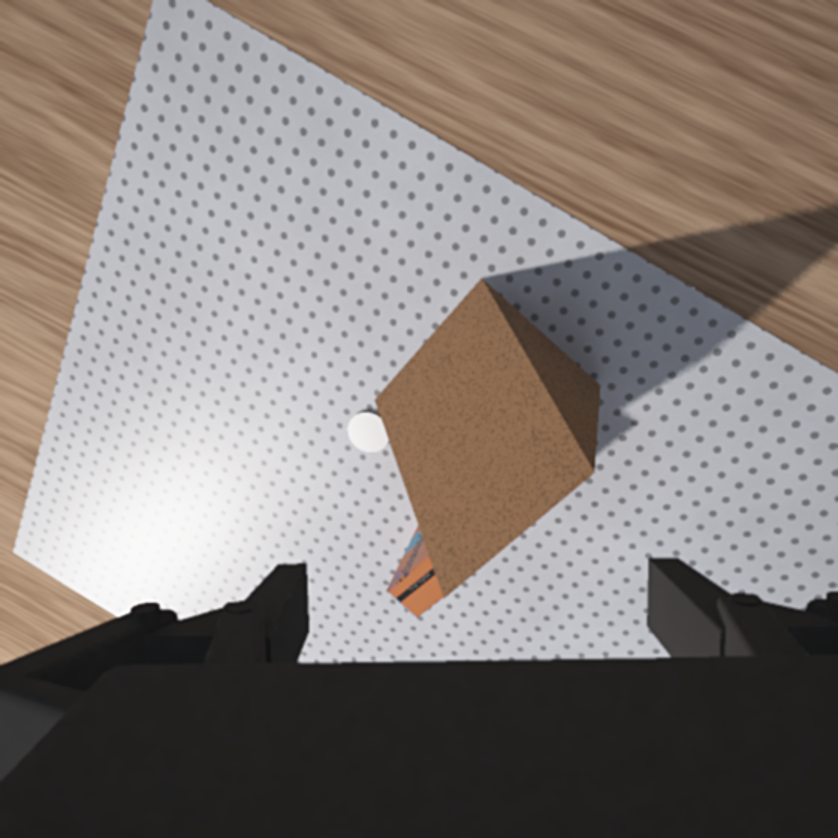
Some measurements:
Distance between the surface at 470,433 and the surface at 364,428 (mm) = 78
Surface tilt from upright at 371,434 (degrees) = 90
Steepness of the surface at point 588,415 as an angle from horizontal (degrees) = 90
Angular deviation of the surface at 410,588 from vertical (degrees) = 90
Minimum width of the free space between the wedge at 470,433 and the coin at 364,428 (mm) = 4
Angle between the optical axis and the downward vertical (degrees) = 28
